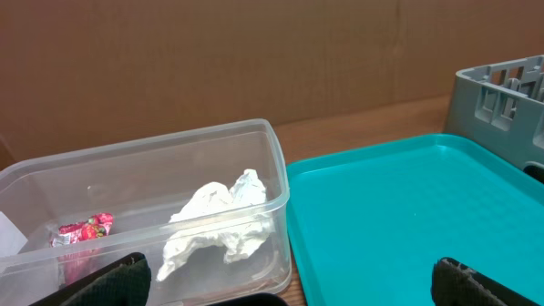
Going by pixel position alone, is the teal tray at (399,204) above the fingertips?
Yes.

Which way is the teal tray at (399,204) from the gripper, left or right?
Right, as far as I can tell.

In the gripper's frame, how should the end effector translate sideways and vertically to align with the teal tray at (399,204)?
You'd move 0.133 m right and 0.133 m down.

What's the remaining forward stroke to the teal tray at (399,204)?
Around 0.237 m forward.

